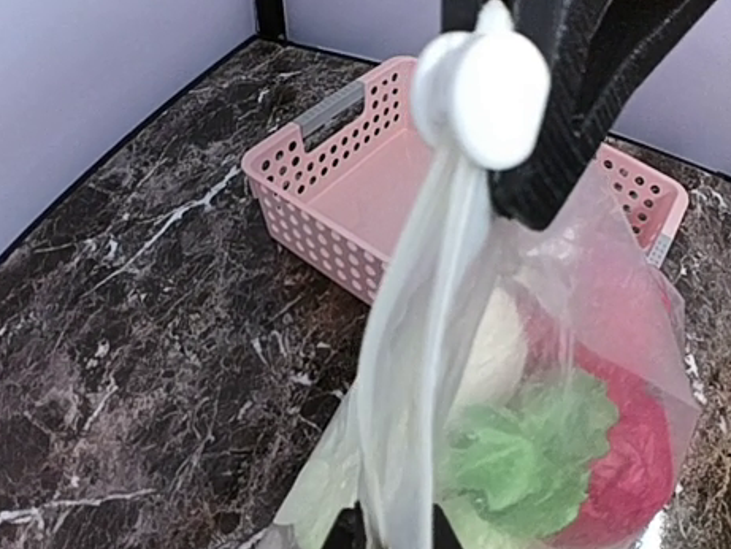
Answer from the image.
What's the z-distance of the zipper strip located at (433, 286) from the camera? The camera is 71 millimeters from the zipper strip located at (433, 286).
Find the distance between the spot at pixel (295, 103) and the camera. About 580 millimeters.
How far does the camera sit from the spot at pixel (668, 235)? About 346 millimeters.
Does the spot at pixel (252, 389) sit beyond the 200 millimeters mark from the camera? yep
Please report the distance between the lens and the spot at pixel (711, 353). 377 millimeters or so.
